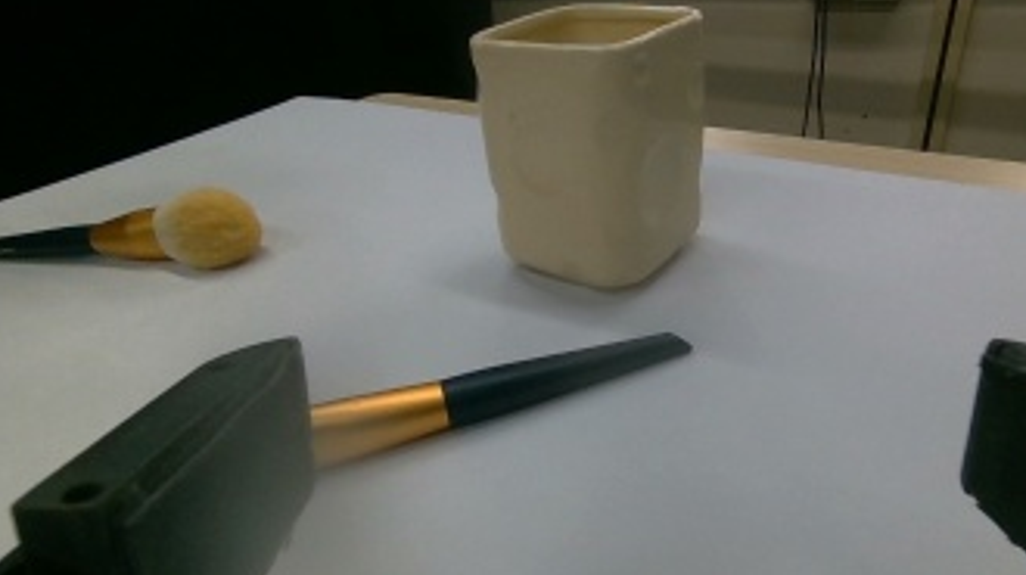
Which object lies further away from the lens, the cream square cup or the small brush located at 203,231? The small brush.
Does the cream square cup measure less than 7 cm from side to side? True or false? False.
